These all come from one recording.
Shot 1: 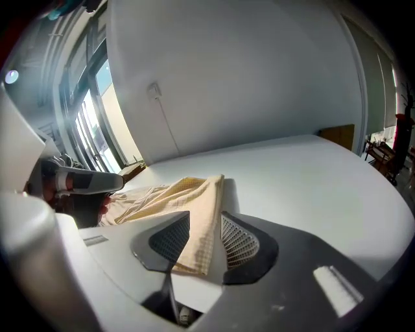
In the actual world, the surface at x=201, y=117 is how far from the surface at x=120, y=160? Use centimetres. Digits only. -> 158.1
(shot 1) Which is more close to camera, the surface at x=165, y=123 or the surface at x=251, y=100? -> surface at x=251, y=100
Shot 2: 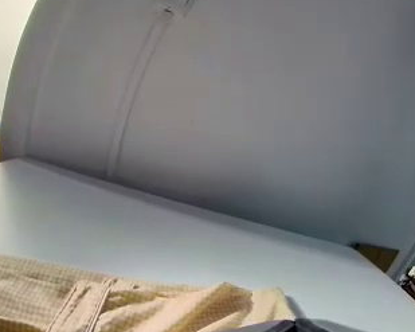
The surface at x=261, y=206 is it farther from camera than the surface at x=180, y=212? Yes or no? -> yes
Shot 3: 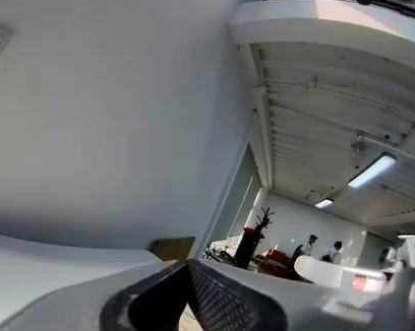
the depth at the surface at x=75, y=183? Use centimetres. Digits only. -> 43.7
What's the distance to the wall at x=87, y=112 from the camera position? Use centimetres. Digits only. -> 43.9
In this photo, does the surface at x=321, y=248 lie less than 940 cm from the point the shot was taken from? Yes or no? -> yes
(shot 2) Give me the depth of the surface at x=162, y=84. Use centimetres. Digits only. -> 57.3
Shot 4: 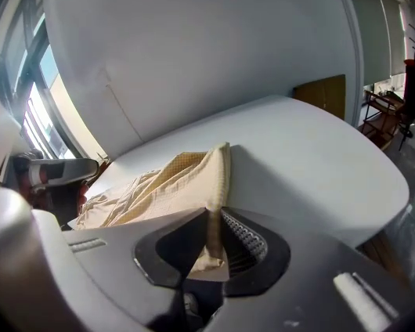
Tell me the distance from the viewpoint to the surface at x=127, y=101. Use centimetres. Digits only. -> 59.1
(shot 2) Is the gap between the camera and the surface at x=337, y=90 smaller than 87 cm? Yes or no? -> yes
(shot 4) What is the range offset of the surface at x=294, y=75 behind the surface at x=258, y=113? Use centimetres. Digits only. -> 12.2
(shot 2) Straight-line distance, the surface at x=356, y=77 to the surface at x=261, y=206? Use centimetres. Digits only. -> 58.1
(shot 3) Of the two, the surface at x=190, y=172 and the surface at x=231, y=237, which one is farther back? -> surface at x=231, y=237
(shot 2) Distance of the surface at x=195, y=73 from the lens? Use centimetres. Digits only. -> 57.3
